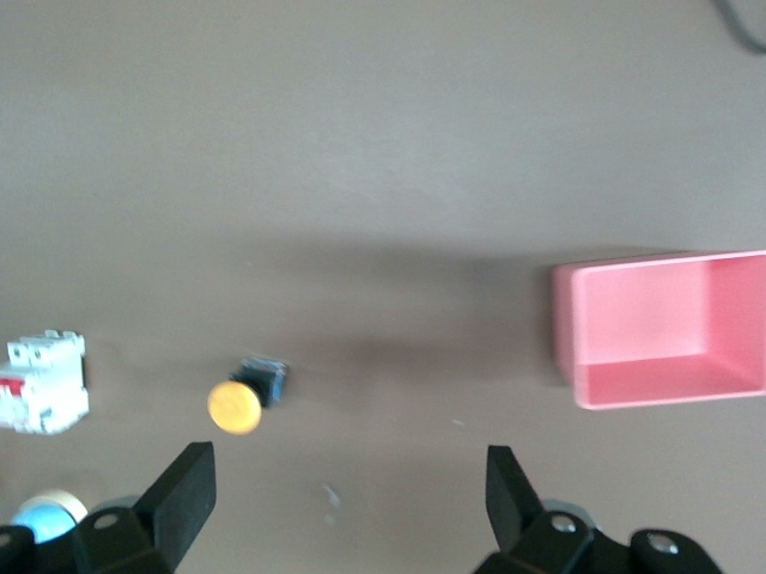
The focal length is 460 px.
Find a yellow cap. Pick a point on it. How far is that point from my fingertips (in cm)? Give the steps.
Where the fingertips would meet: at (355, 457), depth ≈ 16.4 cm
Yellow cap: at (232, 401), depth ≈ 34.4 cm
Forward = object depth - fingertip depth = 34.4 - 16.4 = 18.0 cm
Right of the fingertips ≈ -10.3 cm
Down from the fingertips ≈ 2.4 cm
Distance = sqrt(forward^2 + right^2 + down^2) = sqrt(18.0^2 + (-10.3)^2 + 2.4^2) = 20.9 cm
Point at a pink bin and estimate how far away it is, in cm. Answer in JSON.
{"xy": [661, 329], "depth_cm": 40.6}
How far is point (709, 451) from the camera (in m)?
0.426
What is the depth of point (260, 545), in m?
0.458
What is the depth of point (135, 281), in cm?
41.4
